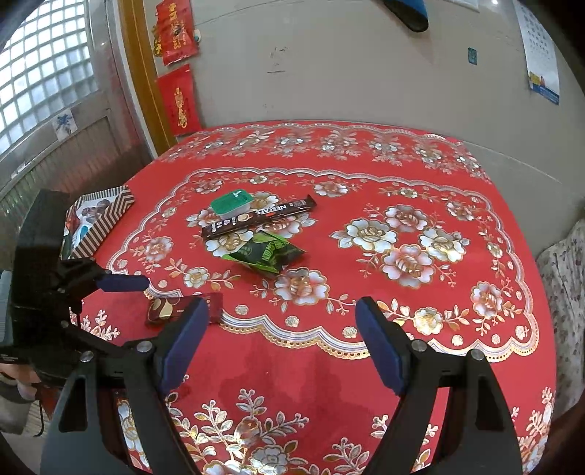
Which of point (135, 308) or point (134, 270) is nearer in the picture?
point (135, 308)

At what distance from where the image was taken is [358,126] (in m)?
0.503

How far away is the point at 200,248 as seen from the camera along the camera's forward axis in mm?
261

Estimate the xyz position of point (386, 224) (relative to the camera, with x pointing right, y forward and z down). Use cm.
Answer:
(12.7, 24.9, -1.9)

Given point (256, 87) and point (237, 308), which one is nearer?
point (237, 308)

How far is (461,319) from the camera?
0.148 m

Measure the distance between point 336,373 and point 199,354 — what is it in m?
0.115

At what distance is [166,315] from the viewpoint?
184mm

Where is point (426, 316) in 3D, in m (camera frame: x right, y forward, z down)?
(0.129, 0.161, 0.069)

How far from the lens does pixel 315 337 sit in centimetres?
17.0

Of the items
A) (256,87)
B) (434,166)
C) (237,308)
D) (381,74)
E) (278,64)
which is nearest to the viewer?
(237,308)

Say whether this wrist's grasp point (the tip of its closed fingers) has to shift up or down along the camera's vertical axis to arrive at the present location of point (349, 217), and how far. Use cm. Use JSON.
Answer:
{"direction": "up", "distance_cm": 6.4}

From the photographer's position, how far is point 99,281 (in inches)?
6.36

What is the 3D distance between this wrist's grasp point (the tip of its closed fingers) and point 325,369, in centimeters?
7.4

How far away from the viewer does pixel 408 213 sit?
0.840 feet

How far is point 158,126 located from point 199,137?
0.251 metres

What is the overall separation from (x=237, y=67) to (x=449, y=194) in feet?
2.103

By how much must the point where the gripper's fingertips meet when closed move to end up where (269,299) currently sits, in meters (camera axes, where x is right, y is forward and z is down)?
(-0.011, 0.072, 0.018)

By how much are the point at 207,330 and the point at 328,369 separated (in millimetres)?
110

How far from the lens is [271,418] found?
12.5 centimetres

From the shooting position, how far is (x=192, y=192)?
1.182 ft

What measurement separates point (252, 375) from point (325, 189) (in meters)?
0.256

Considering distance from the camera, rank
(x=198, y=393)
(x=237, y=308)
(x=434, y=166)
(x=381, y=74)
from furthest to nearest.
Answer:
(x=381, y=74) → (x=434, y=166) → (x=237, y=308) → (x=198, y=393)

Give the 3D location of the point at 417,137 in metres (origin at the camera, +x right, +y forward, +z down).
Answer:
(0.336, 0.438, -0.251)

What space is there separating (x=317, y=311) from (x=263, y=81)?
24.91 inches

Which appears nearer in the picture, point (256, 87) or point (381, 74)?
point (381, 74)

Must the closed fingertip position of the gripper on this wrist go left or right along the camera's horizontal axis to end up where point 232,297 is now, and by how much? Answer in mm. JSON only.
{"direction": "left", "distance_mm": 47}
